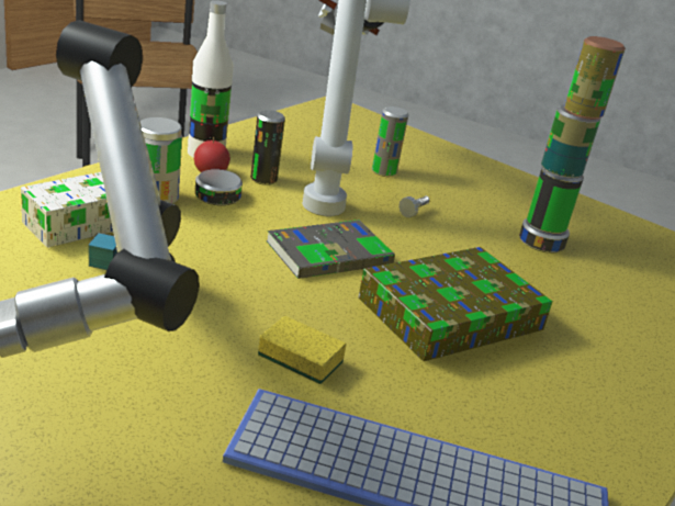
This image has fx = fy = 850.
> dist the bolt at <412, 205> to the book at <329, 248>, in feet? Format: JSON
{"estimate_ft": 0.8}
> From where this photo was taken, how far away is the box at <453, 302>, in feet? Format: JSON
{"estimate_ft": 4.1}
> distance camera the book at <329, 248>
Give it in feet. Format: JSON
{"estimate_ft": 4.6}
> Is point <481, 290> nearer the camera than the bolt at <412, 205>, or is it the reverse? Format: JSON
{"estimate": "point <481, 290>"}
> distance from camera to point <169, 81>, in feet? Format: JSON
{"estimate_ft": 9.0}
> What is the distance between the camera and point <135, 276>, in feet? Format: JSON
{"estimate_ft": 2.8}
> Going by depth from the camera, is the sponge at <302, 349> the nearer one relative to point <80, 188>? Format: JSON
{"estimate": true}
